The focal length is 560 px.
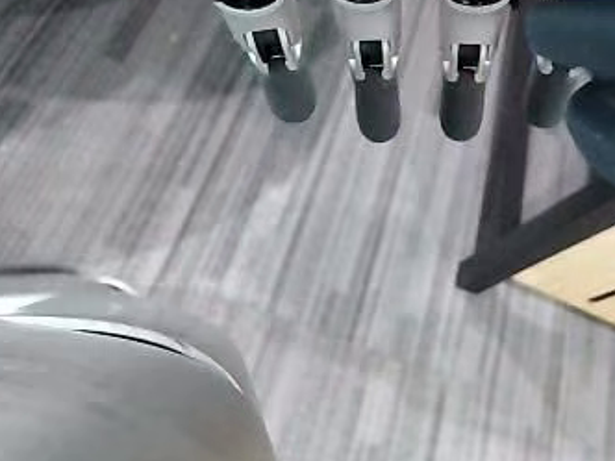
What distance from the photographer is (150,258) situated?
645 mm

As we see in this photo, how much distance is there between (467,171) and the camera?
798mm

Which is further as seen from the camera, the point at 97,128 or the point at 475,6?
the point at 97,128

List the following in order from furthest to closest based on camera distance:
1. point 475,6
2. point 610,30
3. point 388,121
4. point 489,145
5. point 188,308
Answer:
point 489,145 > point 188,308 > point 388,121 > point 475,6 > point 610,30

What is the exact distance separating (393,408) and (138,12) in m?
0.567

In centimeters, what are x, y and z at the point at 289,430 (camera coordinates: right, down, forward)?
(-1.8, 21.5, 60.7)

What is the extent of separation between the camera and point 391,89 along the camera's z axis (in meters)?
0.179

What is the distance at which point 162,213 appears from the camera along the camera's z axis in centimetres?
66.7

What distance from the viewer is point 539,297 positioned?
745 millimetres

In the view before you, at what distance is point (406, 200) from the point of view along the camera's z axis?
75.2 centimetres

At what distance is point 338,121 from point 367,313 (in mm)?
266

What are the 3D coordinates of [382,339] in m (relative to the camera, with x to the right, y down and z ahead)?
(0.090, 0.132, 0.670)

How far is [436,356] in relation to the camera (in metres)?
0.677

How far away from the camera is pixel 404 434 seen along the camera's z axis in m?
0.632

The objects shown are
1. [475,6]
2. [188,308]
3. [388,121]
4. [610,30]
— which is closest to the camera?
[610,30]

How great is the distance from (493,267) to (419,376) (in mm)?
162

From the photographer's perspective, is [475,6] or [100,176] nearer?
[475,6]

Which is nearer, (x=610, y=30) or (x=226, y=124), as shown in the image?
(x=610, y=30)

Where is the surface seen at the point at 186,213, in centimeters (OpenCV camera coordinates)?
(-12.9, -1.7, 67.4)

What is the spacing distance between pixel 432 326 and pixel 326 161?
253 millimetres

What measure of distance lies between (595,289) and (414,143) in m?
0.323

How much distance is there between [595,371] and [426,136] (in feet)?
1.369

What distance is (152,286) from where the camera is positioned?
0.634 meters
